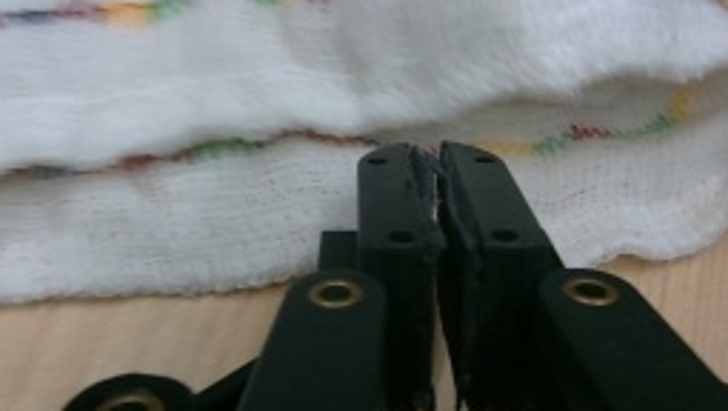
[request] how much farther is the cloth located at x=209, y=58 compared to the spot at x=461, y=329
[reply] Approximately 38 mm
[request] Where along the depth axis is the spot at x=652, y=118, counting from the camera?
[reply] Approximately 116 mm
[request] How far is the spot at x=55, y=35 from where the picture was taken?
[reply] Approximately 122 mm
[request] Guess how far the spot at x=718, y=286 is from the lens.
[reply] Approximately 115 mm
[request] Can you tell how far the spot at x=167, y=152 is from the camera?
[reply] Approximately 116 mm
